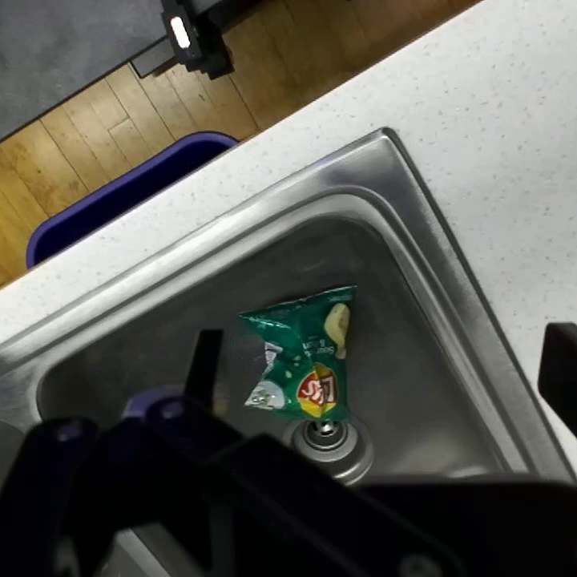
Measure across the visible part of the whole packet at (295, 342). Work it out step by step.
Physical size ≈ 12.0 cm
Opposite edges: (291, 416), (298, 299)
Size in the image = √((298 - 291)² + (416 - 299)²) = 117 px
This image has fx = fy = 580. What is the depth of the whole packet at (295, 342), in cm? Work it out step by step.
Distance from the camera = focal length · physical size / size in the image = 580 · 12.0 / 117 = 59.5 cm
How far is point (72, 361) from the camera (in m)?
0.611
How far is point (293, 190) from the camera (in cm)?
46.5
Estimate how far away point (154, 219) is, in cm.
47.9
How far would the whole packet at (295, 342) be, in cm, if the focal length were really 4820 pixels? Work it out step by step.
Distance from the camera = focal length · physical size / size in the image = 4820 · 12.0 / 117 = 494.4 cm
